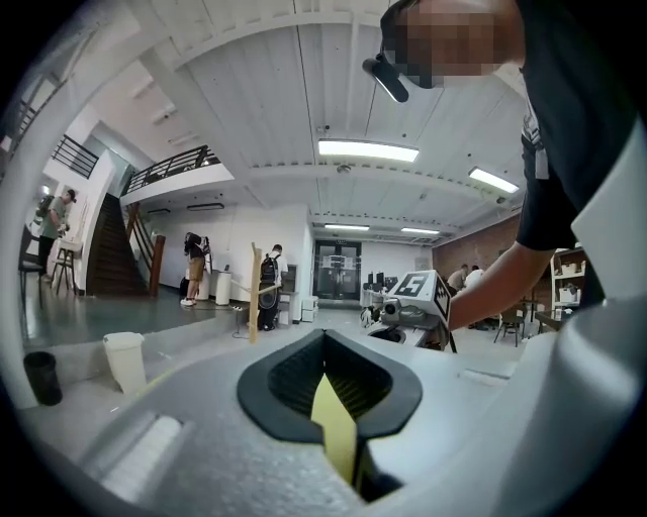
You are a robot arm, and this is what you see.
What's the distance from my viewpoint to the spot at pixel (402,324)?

0.2 meters.

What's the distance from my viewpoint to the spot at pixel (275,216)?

3.9 meters.

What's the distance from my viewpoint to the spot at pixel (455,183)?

2.4 meters.

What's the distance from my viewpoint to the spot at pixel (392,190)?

3.0 meters.

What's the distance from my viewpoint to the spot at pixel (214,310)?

2.4 meters.

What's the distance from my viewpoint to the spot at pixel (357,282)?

5.4 meters.

